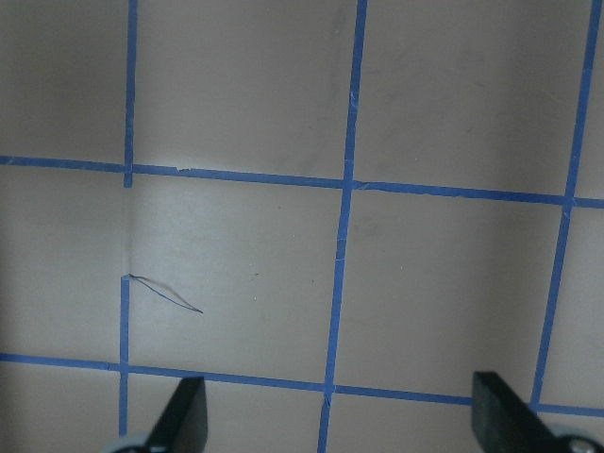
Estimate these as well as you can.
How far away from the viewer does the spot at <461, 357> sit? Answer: Maybe 50.1 cm.
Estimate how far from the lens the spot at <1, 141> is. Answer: That's 49.2 cm.
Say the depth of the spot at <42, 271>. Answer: Looks like 51.1 cm.
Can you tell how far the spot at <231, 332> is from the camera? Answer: About 51.1 cm from the camera.
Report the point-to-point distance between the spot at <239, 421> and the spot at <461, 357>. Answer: Close to 27.5 cm.
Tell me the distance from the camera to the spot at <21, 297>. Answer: Roughly 51.8 cm.
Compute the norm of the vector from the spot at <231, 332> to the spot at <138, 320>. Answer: 11.2 cm
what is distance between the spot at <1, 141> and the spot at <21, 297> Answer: Straight line: 18.4 cm.
